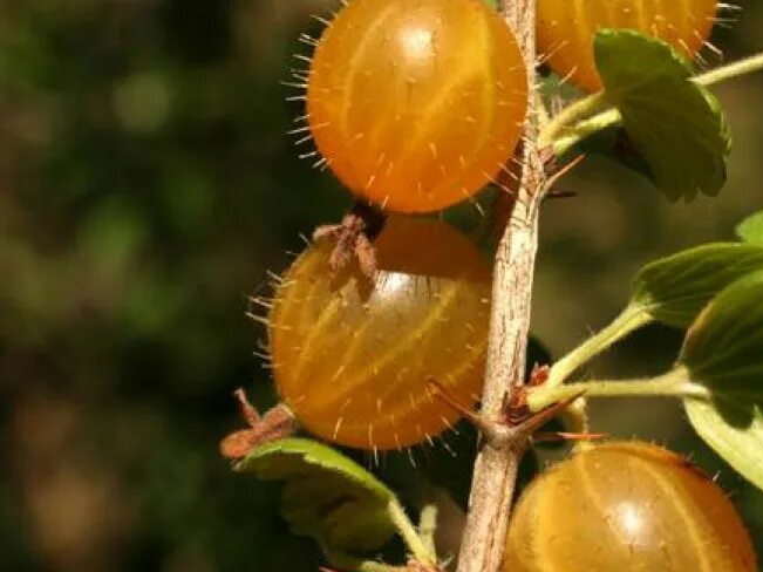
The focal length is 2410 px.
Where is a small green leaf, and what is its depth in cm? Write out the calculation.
Location: (665, 113)
Edges: (612, 29), (715, 193)
Size in the image = √((715 - 612)² + (193 - 29)²) = 194 px
True size ≈ 1.3 cm
Distance = focal length × true size / size in the image = 2410 × 1.3 / 194 = 16.1 cm
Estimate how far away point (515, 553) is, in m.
0.16
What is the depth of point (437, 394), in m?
0.16
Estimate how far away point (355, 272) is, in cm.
16.6
